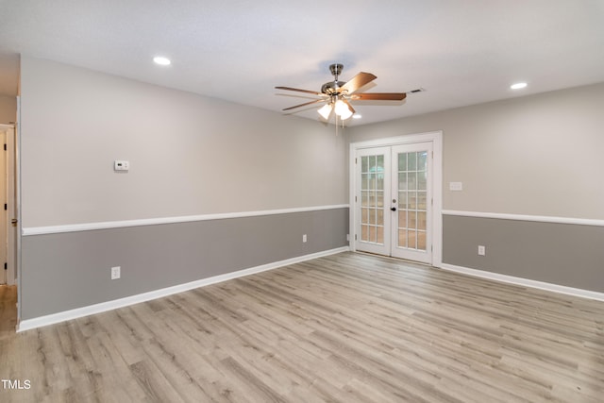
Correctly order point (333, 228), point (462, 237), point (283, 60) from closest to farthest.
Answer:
point (283, 60) < point (462, 237) < point (333, 228)

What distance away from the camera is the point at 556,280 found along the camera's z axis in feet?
12.1

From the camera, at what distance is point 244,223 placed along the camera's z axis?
14.4 feet

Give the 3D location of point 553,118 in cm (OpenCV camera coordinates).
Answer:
(310, -102, 368)

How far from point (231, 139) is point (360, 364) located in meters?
3.20

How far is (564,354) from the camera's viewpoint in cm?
233

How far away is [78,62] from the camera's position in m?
2.87

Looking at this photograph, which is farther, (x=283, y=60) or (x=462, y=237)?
(x=462, y=237)

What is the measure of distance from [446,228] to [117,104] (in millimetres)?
4686

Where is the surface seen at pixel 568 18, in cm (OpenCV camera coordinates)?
(187, -128, 210)

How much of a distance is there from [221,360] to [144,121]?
8.74 ft

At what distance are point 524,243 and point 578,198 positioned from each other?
779 mm

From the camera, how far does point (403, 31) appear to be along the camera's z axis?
227 centimetres

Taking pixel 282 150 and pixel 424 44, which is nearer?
pixel 424 44

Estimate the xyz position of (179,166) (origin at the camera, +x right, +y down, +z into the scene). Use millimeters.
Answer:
(-1504, -430, 3682)

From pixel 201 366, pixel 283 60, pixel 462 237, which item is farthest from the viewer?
pixel 462 237

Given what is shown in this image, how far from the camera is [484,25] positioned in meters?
2.18

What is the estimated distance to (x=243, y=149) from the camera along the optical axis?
4.34m

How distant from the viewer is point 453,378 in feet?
6.69

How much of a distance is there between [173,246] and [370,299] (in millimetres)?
2441

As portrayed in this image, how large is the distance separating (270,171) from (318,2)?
295 centimetres

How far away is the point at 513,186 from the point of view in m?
4.00

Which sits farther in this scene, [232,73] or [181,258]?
[181,258]
